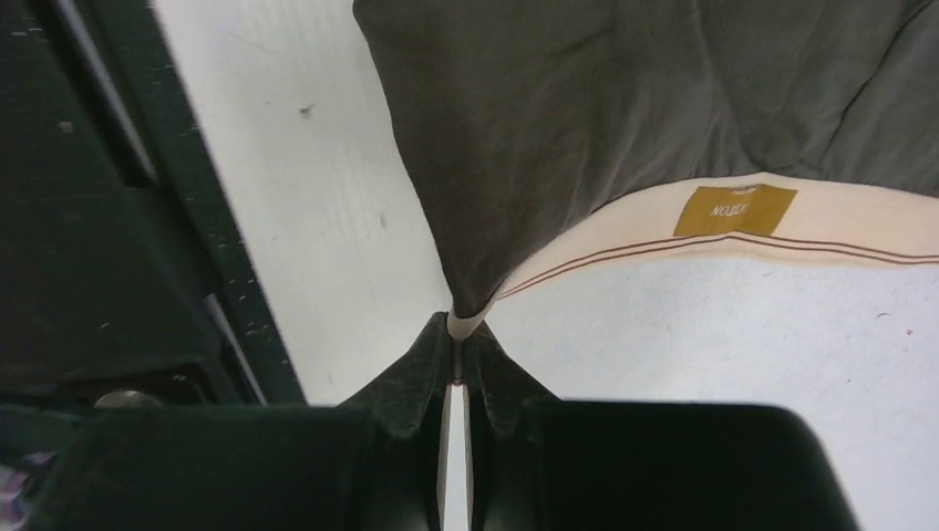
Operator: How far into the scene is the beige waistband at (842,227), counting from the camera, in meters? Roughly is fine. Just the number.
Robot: 0.22
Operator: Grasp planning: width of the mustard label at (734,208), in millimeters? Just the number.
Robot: 20
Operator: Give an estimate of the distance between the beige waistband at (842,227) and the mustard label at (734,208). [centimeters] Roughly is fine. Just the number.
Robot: 6
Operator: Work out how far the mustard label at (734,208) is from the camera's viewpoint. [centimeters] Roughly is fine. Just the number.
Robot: 21
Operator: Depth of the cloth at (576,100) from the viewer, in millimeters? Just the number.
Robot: 172
